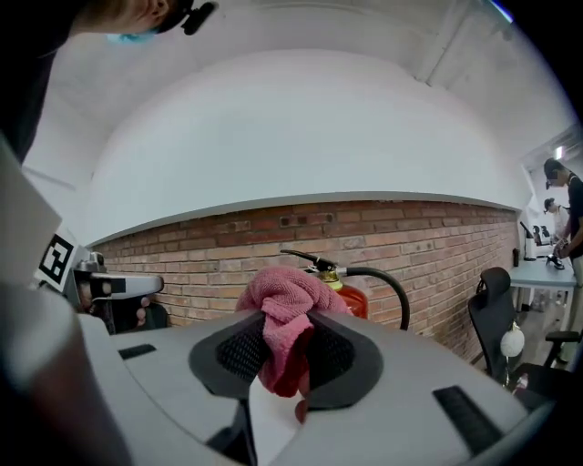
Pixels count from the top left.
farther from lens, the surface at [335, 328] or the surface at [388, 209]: The surface at [388, 209]
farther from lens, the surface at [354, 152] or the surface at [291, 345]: The surface at [354, 152]
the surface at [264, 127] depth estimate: 49.3 centimetres
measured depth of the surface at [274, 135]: 48.6 centimetres
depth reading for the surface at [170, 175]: 49.7 centimetres
